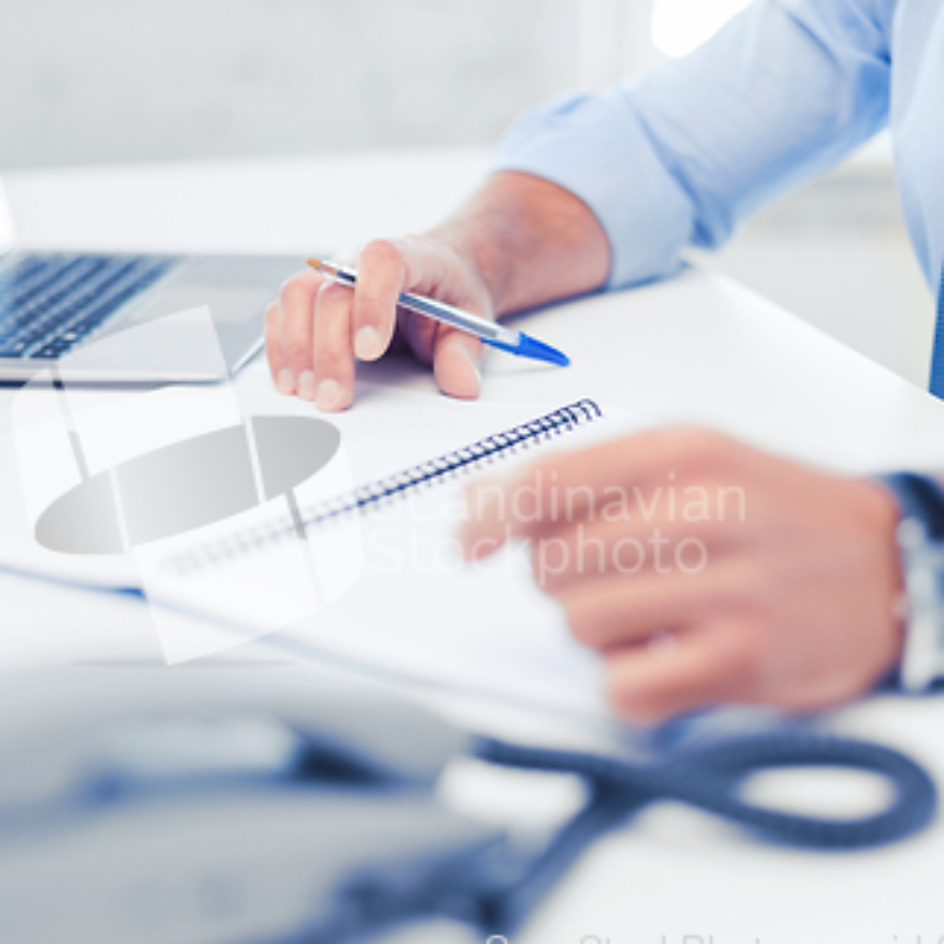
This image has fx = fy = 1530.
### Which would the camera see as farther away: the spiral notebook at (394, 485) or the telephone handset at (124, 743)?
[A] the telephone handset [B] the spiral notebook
[B] the spiral notebook

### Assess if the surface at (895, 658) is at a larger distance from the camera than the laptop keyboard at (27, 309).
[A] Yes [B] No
[B] No

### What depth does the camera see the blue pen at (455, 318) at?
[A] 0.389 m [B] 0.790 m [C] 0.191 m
[B] 0.790 m

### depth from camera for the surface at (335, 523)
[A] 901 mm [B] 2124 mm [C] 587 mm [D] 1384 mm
[C] 587 mm

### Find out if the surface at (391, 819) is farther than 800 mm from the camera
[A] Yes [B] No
[B] No

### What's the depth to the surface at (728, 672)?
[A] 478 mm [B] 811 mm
[A] 478 mm

